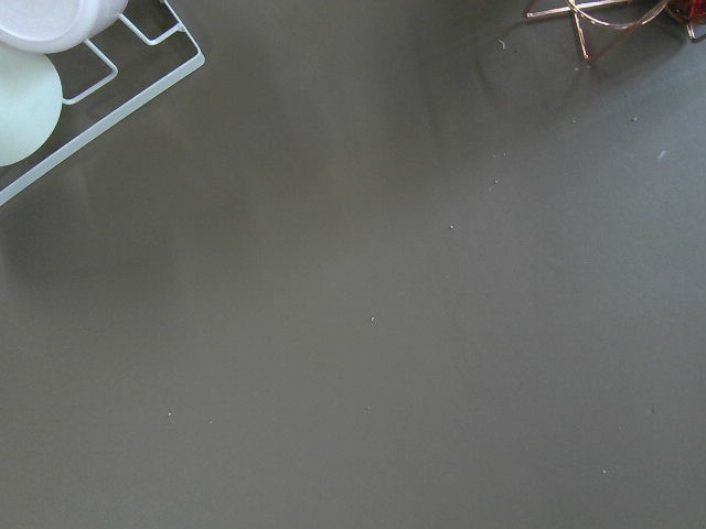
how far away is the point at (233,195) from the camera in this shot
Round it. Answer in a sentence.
From where the picture was taken, the point at (233,195) is about 37 centimeters away.

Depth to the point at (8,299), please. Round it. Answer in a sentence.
The camera is separated from the point at (8,299) by 36 centimeters.

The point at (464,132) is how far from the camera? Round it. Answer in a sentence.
From the viewpoint of this photo, the point at (464,132) is 38 centimeters away.

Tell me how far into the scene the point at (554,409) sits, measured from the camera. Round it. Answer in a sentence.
From the lens, the point at (554,409) is about 38 centimeters away.

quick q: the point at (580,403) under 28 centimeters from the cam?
nope

